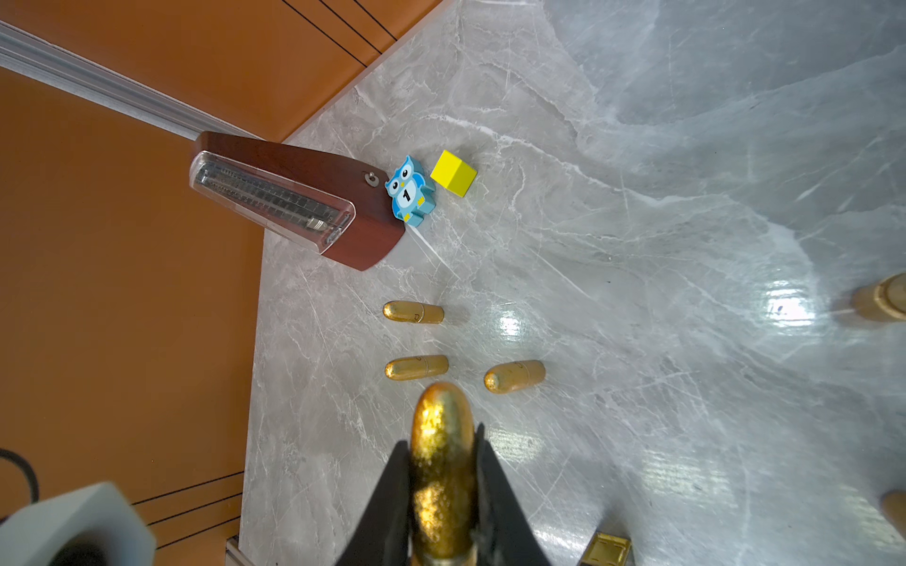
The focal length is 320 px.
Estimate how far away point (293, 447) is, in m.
0.485
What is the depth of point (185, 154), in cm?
61.3
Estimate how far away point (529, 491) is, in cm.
25.5
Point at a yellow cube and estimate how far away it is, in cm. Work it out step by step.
Pixel: (454, 175)
Endpoints: (436, 163), (470, 184)
Size in pixels = sqrt((470 - 436)**2 + (184 - 163)**2) = 40 px
Real size ~ 4.0 cm
Distance = focal length * real size / size in pixels = 320 * 4.0 / 40 = 32.0 cm
